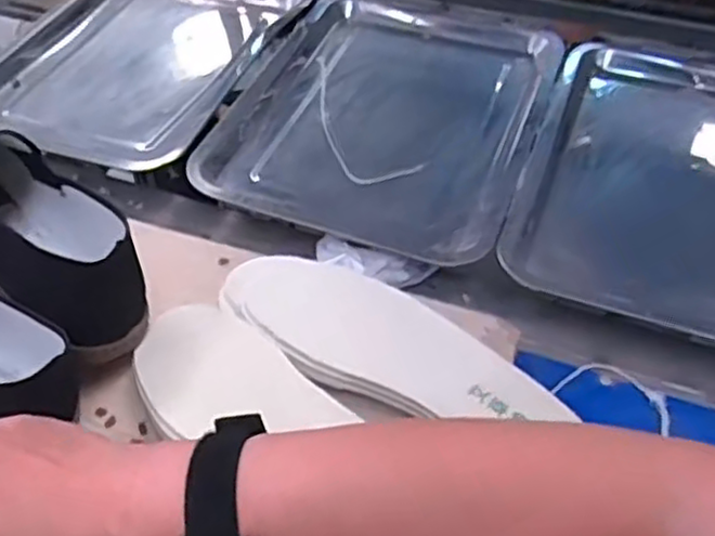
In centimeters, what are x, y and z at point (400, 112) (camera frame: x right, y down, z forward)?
(4.1, -15.3, 77.5)

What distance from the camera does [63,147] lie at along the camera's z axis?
0.701 meters

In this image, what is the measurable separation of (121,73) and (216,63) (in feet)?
0.322

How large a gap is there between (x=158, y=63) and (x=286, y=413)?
0.479m

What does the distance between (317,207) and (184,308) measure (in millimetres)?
160

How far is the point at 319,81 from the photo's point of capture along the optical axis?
0.792 m

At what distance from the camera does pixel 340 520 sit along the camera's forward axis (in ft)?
0.936

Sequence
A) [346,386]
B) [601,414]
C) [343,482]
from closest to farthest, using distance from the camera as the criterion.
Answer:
[343,482] → [346,386] → [601,414]

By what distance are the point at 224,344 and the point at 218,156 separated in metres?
0.224

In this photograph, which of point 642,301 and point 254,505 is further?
point 642,301

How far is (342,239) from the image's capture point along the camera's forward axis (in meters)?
0.632

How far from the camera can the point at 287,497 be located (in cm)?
29.3

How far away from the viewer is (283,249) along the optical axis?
26.26 inches

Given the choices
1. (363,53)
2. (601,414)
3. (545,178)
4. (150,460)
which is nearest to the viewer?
(150,460)

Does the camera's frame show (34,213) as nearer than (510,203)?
Yes

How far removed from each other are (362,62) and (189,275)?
0.344 m

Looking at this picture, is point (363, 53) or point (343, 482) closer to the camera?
point (343, 482)

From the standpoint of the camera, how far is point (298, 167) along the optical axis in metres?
0.701

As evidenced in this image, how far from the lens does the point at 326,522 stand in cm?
28.7

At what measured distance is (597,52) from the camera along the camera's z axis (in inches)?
32.13

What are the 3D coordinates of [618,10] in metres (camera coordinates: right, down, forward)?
(0.317, -0.315, 0.983)

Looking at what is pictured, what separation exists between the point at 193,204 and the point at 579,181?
0.350 meters

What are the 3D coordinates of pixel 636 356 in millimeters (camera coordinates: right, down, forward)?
(211, 68, 603)
